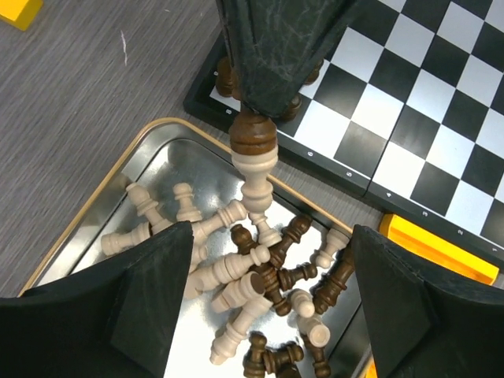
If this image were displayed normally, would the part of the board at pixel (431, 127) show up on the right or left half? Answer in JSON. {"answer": "right"}
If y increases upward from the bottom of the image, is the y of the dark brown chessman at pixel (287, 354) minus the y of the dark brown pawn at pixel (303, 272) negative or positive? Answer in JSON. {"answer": "negative"}
